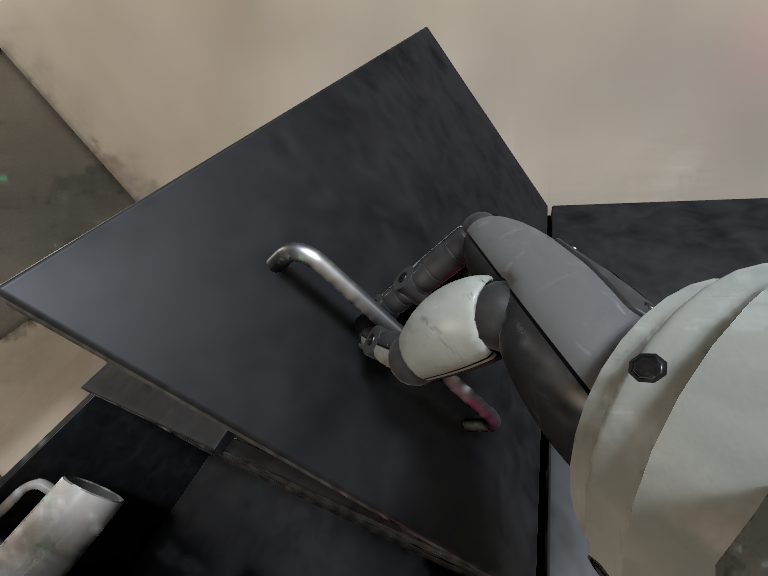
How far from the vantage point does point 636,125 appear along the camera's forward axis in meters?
0.669

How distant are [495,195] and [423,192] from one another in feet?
0.452

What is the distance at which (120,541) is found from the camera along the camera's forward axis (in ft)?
1.599

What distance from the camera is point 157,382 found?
0.100m

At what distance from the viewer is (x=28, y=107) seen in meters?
1.270

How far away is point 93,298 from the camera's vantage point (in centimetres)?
9.6

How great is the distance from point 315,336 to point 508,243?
0.313ft

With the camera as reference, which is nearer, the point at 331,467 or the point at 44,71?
the point at 331,467

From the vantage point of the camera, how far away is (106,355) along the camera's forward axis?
9.4 centimetres

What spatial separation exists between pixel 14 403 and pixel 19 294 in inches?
54.00

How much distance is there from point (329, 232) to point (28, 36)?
1.813m

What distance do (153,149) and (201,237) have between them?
1.593 m

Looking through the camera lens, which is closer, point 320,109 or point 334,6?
point 320,109

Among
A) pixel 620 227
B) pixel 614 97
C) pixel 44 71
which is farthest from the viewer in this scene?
pixel 44 71

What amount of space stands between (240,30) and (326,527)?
46.44 inches

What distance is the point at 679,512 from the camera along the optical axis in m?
0.029

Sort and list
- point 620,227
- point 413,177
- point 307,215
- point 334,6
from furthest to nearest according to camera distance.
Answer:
point 334,6
point 620,227
point 413,177
point 307,215

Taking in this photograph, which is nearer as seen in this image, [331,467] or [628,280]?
[331,467]

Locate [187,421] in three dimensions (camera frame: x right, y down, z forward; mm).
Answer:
(-226, 153, 345)

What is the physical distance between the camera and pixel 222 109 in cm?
102.5

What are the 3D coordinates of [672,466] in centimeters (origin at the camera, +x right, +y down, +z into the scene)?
(2.9, 1.8, 3.0)

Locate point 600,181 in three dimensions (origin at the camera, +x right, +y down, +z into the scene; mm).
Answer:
(556, -273, 772)

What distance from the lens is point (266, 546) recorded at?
0.477 m
